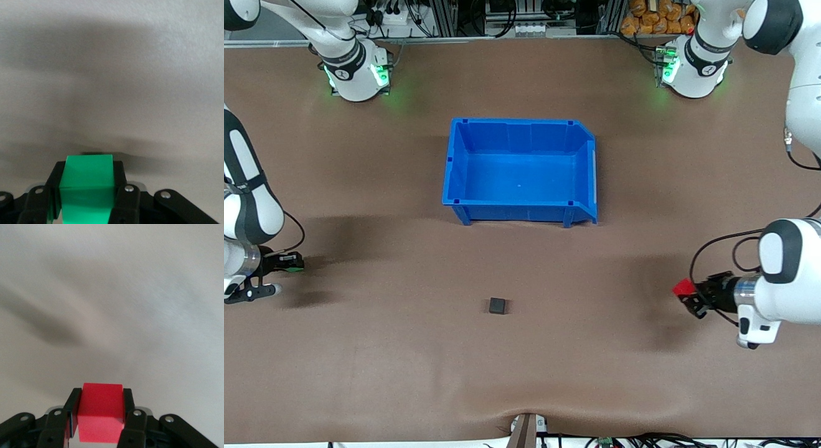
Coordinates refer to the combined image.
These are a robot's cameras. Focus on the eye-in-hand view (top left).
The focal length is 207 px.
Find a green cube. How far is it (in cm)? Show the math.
Location: (86, 185)
Endpoints: (59, 189), (114, 189)
Span in the image = 114 − 59 = 55 px
Actual span ≈ 3.3 cm
Depth = focal length × actual span ÷ span in the image = 207 × 3.3 ÷ 55 = 12.4 cm
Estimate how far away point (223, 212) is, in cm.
17.3
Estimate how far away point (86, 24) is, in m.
0.141
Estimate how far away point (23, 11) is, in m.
0.143
